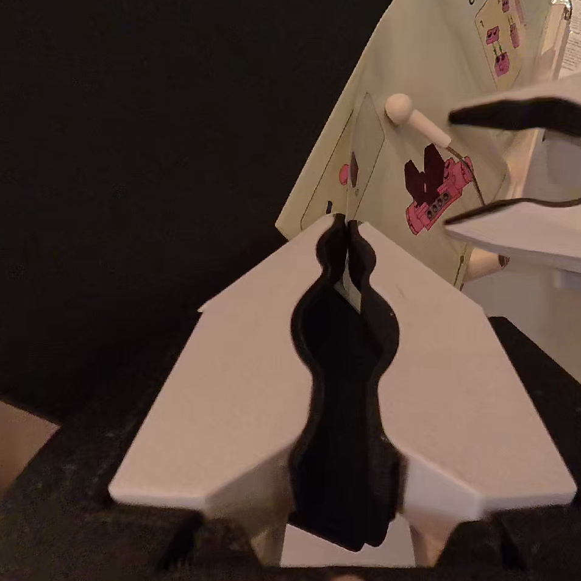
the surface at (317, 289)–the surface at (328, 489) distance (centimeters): 8.0
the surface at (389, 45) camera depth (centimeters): 16.3
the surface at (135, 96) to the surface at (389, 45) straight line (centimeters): 10.2
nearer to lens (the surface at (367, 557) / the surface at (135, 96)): surface at (135, 96)
